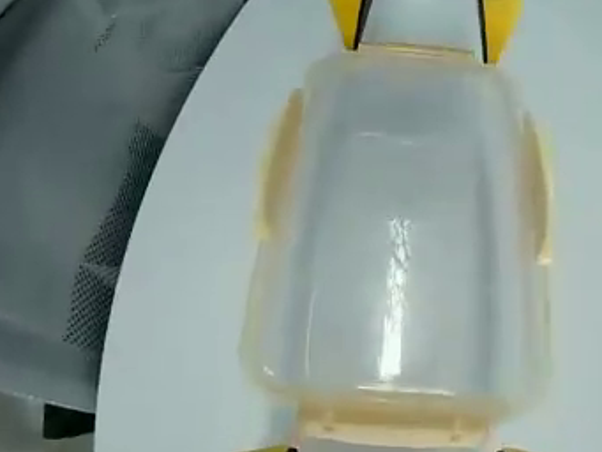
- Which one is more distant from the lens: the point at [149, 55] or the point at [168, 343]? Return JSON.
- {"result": "point at [149, 55]"}
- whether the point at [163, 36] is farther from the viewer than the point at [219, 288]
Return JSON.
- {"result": true}
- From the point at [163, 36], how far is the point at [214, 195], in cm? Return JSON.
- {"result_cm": 19.1}
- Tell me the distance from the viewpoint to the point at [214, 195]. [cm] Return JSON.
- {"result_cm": 24.4}
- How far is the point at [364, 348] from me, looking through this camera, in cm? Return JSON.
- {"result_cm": 18.2}
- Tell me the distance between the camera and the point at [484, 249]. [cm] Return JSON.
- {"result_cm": 19.4}
